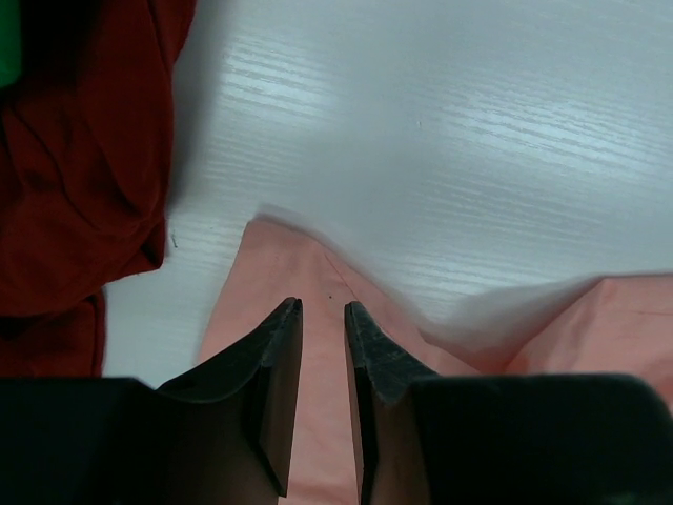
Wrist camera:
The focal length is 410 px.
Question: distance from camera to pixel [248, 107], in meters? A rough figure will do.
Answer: 0.16 meters

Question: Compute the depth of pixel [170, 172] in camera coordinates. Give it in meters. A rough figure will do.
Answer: 0.18 meters

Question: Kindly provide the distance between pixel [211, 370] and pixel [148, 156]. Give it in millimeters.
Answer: 95 millimeters

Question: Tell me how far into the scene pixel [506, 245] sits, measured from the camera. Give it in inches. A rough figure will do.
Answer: 7 inches

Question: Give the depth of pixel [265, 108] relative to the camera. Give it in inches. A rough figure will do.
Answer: 6 inches

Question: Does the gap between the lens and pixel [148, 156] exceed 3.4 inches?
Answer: Yes

